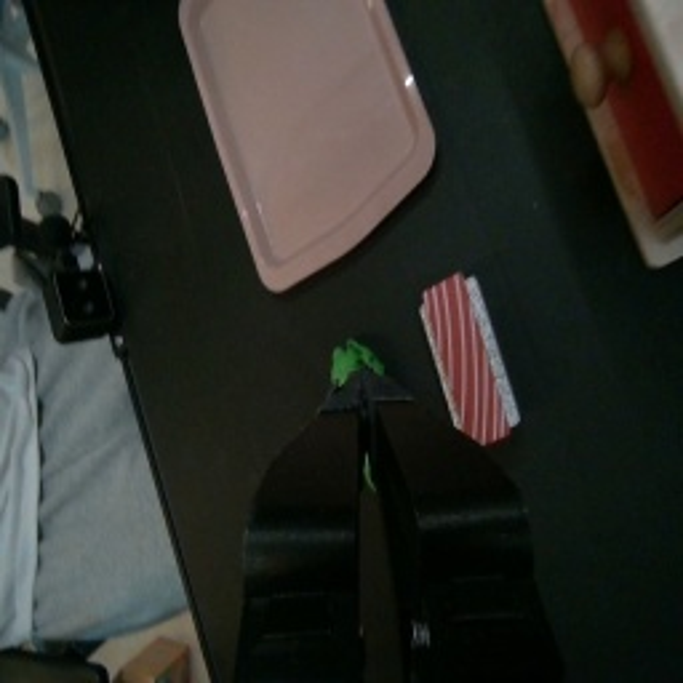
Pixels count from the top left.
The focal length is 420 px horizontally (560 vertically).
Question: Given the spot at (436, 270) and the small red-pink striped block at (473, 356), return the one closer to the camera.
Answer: The small red-pink striped block at (473, 356).

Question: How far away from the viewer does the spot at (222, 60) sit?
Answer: 0.346 m.

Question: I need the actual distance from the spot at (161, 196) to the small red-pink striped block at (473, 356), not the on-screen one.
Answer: 0.297 m.

